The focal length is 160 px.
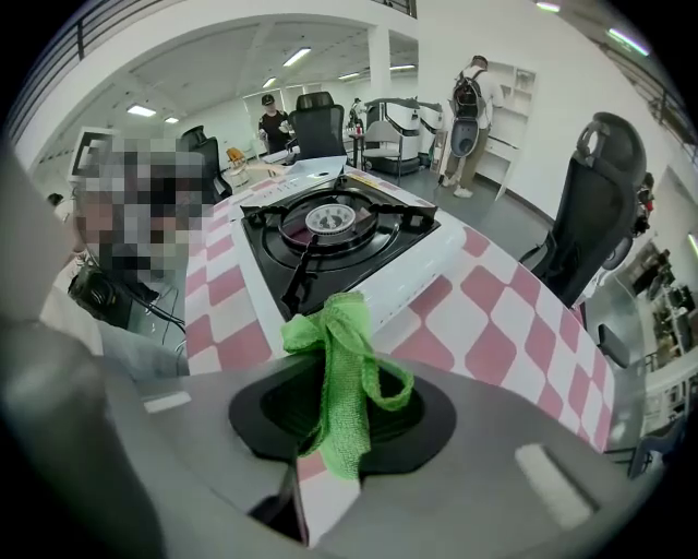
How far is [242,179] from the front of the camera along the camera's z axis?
3.420 meters

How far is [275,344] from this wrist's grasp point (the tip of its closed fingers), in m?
0.052

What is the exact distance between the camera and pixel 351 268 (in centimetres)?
15.8

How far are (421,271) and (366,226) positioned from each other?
0.274 ft

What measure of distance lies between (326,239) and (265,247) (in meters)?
0.076

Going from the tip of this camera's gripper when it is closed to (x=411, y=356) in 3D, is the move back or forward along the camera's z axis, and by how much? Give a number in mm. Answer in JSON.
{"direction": "forward", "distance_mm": 69}

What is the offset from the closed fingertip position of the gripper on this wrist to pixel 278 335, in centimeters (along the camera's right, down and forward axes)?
(-4.9, -0.2, 1.5)

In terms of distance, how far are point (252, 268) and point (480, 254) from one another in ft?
1.218

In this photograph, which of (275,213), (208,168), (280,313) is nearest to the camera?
(280,313)

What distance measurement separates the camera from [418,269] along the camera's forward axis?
0.513ft

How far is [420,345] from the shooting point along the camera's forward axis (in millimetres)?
182

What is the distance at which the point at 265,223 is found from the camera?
21.9cm

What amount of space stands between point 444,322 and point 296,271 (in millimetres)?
195

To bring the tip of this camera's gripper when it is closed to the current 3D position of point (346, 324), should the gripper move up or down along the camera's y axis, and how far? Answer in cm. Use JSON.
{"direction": "up", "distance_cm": 2.2}

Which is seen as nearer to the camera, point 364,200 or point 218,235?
point 364,200

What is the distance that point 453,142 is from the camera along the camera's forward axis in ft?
4.629

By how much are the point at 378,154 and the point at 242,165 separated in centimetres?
474.3

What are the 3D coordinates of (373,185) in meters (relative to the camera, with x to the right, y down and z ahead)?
(0.045, -0.153, 0.266)

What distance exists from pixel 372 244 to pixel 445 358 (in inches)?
6.43

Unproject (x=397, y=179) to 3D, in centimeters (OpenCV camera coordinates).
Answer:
(69.0, -128.8, 205.5)

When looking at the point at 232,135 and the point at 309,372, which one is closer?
the point at 309,372

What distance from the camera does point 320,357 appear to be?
0.088 metres

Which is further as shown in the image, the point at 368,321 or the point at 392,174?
the point at 392,174

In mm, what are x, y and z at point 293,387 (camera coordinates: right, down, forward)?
(-26, 56, 69)

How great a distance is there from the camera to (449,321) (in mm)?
196

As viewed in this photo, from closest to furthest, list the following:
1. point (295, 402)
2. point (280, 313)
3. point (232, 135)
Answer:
point (295, 402) < point (280, 313) < point (232, 135)

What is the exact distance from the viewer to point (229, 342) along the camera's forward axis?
19.6 cm
